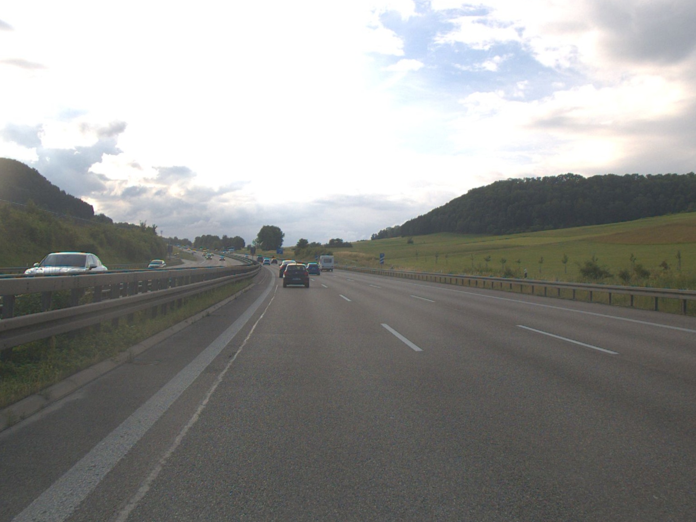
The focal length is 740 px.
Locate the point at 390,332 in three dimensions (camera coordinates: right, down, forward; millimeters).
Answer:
(957, 1527, 16591)

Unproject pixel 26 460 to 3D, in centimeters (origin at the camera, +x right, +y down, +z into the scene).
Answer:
(-241, 143, 549)

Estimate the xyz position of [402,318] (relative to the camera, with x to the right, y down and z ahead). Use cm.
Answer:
(153, 155, 2099)

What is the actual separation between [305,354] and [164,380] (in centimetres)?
343

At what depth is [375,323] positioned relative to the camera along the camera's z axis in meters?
19.2

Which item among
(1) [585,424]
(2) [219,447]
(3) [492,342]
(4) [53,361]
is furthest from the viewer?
(3) [492,342]

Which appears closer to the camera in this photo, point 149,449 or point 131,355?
point 149,449

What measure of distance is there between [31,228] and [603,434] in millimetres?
80783

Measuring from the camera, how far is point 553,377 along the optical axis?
10267 millimetres

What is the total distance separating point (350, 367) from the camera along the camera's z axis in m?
11.0

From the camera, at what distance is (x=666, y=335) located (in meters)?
16.7

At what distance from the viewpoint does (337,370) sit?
10.7m

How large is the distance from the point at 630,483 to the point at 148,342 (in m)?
9.54

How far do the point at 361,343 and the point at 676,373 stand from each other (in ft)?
18.5

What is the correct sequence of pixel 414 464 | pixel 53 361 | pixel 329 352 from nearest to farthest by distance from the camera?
1. pixel 414 464
2. pixel 53 361
3. pixel 329 352

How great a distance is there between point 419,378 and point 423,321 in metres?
10.1

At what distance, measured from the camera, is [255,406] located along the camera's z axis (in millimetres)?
7832

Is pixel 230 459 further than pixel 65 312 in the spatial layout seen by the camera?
No

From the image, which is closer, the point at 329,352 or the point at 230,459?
the point at 230,459

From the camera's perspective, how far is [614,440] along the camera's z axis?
6580 millimetres

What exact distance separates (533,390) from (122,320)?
8.73 meters

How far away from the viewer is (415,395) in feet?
28.5

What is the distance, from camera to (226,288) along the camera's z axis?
103 ft
